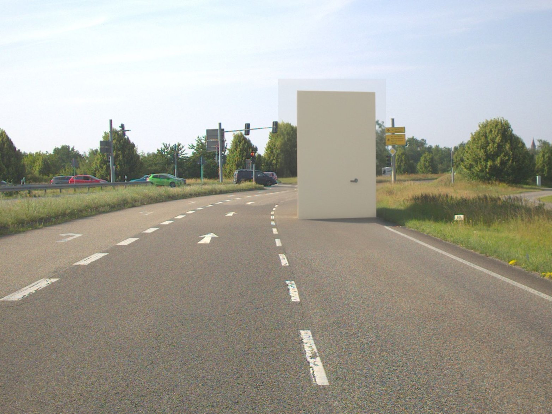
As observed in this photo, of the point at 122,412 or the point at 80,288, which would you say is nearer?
the point at 122,412

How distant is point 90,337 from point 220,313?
2.28 metres

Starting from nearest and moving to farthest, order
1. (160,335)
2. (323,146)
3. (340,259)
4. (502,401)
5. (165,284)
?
(502,401)
(160,335)
(165,284)
(340,259)
(323,146)

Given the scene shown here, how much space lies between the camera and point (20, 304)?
1393cm

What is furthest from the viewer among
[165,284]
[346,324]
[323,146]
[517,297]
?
[323,146]

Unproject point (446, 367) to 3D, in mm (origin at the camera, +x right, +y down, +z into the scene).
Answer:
(1374, 1285, 9781)

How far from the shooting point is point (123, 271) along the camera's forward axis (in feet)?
61.5

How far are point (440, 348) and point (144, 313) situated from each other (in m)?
3.81

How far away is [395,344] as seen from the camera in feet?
36.3

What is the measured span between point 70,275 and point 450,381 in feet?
32.8

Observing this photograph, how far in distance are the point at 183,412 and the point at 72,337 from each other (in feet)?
12.5

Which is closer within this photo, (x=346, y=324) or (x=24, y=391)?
(x=24, y=391)

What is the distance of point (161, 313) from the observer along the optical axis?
13.2m

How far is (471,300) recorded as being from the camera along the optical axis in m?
15.0

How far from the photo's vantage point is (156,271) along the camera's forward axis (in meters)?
18.9

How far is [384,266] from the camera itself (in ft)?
67.2

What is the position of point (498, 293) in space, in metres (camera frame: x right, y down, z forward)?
(2.96, 1.14, 16.14)

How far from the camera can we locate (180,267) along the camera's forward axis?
19.7 meters

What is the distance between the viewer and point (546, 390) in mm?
8671

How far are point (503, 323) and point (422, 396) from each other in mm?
4573

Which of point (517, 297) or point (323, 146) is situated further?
point (323, 146)

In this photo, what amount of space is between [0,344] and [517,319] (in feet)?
18.6

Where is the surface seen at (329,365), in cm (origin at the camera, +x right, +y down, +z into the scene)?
(42, 125, 965)
